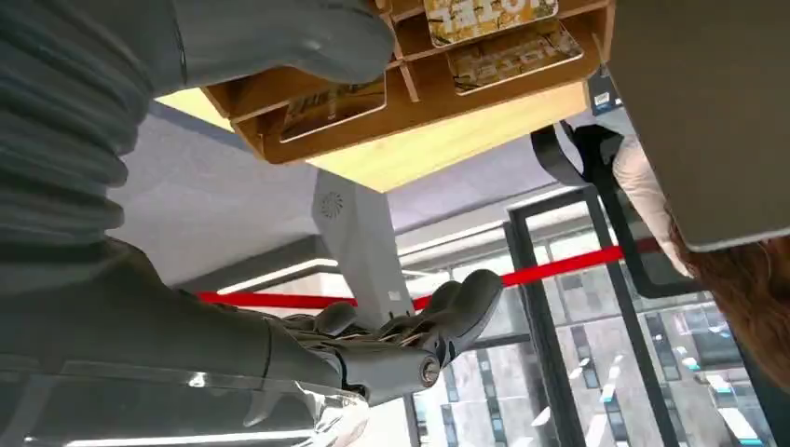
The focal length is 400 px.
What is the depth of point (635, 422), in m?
2.73
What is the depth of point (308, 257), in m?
3.07
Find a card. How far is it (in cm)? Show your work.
Pixel: (509, 56)
Edge pixels: (452, 73), (571, 37)
Apparent size = sqrt((571 - 452)**2 + (73 - 37)**2) = 124 px
Physical size ~ 5.4 cm
Distance from the camera = focal length * physical size / apparent size = 400 * 5.4 / 124 = 17.4 cm
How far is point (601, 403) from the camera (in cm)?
285.4
